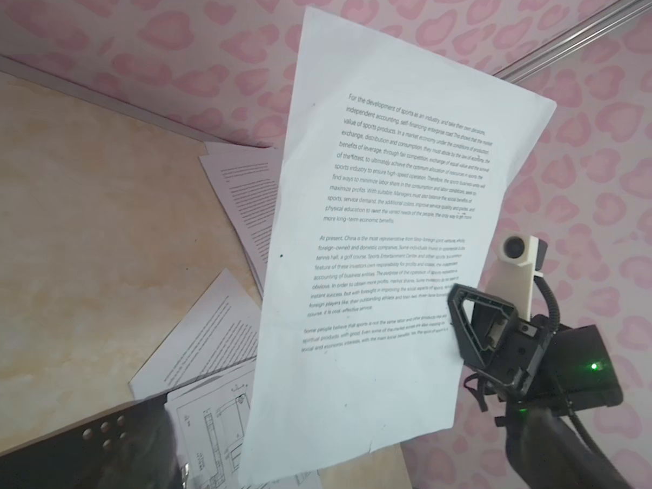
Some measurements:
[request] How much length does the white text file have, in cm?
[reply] 29.2
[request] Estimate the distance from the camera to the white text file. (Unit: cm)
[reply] 26.9
